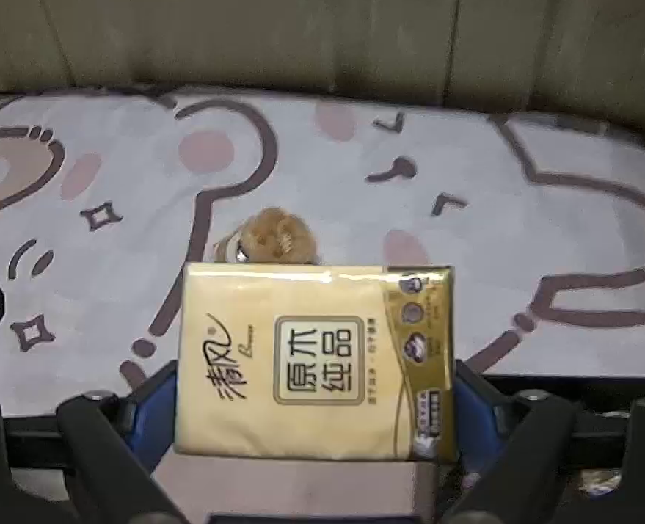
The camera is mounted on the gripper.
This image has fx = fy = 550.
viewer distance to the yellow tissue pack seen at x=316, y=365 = 12.8 centimeters.
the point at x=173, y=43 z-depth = 42.2 centimeters.
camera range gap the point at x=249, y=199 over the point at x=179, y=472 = 10.9 centimeters.
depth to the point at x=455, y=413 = 12.4 centimeters.
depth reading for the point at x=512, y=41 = 37.3 centimeters.
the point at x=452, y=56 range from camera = 39.6 centimeters.
